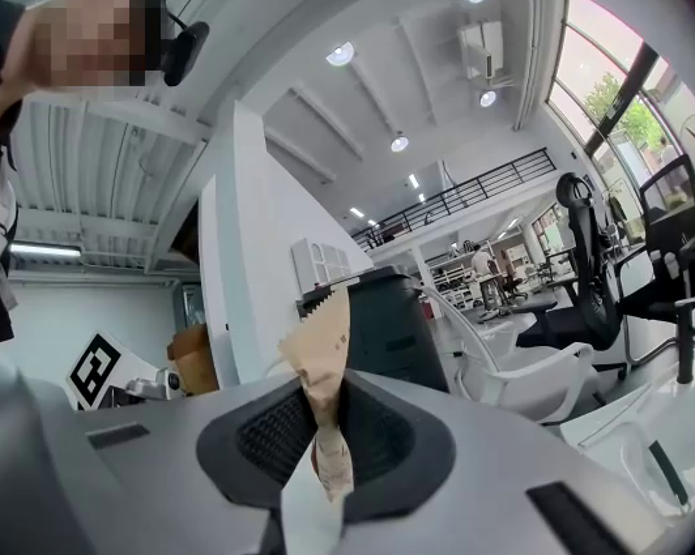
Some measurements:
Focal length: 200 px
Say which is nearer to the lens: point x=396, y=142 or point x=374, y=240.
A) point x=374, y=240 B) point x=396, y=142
B) point x=396, y=142
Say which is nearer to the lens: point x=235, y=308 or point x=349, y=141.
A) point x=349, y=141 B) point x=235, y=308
B) point x=235, y=308
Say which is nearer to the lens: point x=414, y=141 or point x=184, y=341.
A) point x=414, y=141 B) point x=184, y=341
B) point x=184, y=341
